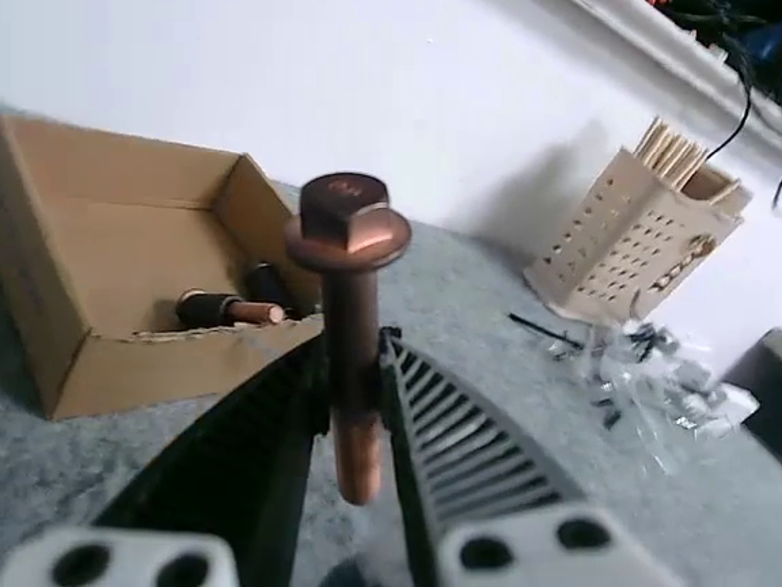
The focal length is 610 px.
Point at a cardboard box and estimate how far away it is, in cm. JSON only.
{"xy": [30, 262], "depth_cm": 25.2}
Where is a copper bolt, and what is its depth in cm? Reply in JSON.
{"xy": [350, 253], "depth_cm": 10.8}
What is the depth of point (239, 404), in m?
0.11
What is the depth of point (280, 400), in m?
0.11
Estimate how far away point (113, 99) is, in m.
0.43
